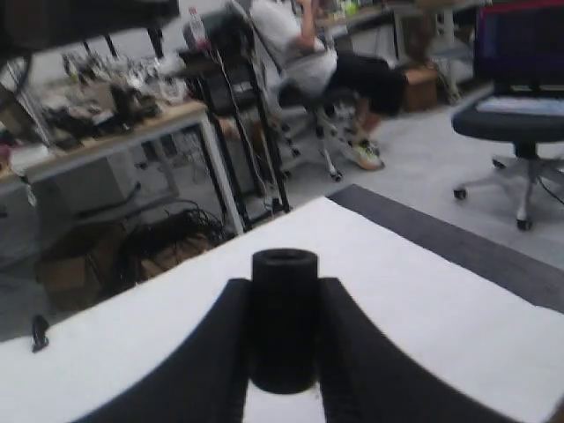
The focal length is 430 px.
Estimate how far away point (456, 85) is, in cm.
313.2
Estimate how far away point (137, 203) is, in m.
2.784
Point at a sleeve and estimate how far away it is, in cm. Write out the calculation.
Location: (284, 331)
Edge pixels: (278, 393), (289, 249)
Size in the image = sqrt((289 - 278)^2 + (393 - 249)^2) = 144 px
Physical size: about 3.5 cm
Depth = focal length * physical size / size in the image = 430 * 3.5 / 144 = 10.5 cm
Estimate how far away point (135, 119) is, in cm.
171.3
